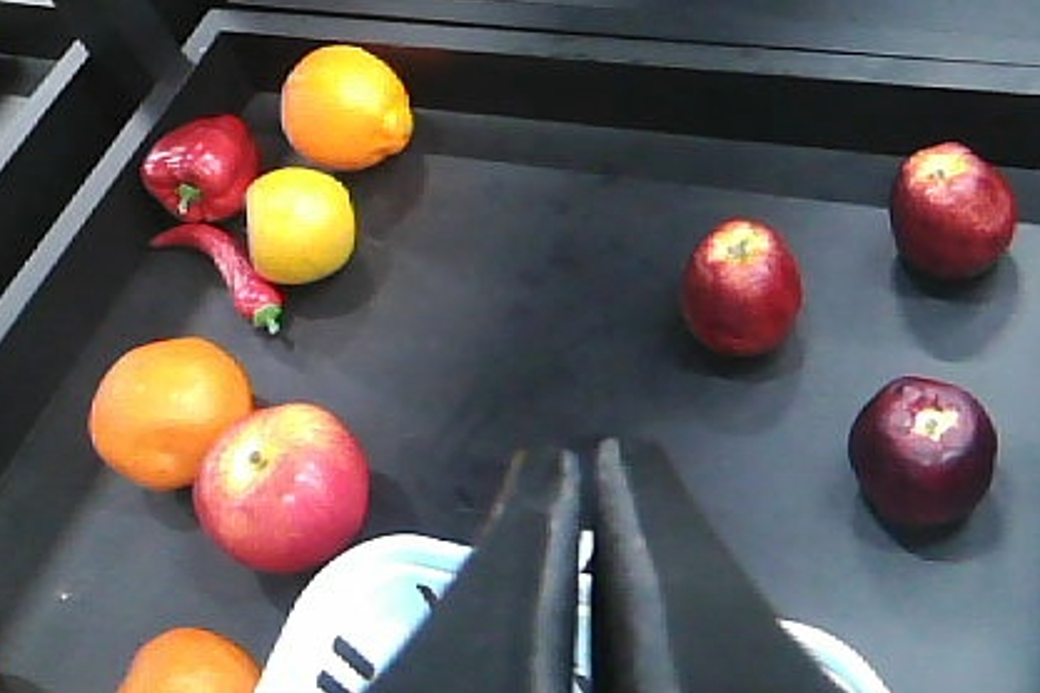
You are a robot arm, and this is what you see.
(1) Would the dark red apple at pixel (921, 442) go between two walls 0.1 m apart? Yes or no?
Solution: yes
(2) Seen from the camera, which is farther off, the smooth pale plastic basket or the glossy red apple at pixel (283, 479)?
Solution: the glossy red apple
